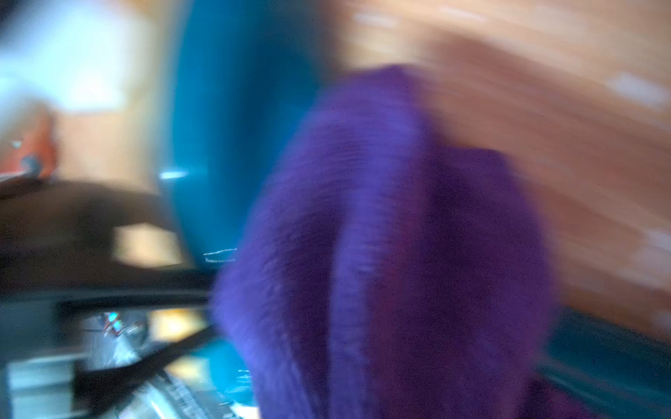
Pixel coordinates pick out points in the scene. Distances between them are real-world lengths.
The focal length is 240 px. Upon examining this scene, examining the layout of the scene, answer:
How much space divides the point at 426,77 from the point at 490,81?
2.5 centimetres

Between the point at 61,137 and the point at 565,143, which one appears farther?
the point at 61,137

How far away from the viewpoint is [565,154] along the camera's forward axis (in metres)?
0.09

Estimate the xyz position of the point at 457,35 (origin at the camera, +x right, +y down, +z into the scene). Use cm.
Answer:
(5.3, -6.7, 9.7)

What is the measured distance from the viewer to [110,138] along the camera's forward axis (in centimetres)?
24.8

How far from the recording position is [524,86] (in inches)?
3.58

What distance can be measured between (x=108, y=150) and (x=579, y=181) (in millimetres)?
378

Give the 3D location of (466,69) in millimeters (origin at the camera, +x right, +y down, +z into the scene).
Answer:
(57, -54, 98)

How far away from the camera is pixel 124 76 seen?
217 mm

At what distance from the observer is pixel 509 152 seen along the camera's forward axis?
96 mm

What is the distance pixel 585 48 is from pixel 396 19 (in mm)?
70

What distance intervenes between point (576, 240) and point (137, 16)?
317 mm

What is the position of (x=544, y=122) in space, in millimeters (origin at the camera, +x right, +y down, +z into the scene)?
(82, -31, 90)

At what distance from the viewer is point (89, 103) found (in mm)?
258

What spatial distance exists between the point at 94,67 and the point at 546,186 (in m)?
0.38

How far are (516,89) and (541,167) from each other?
30 millimetres

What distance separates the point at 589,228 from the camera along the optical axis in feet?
0.29

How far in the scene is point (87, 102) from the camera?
259 millimetres

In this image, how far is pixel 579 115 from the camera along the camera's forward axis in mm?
85

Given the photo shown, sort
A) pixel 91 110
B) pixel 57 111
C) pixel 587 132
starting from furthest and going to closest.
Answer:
pixel 57 111 > pixel 91 110 > pixel 587 132

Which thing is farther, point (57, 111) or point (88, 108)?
point (57, 111)

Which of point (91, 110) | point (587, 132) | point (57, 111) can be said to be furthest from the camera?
point (57, 111)

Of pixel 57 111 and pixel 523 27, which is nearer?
pixel 523 27
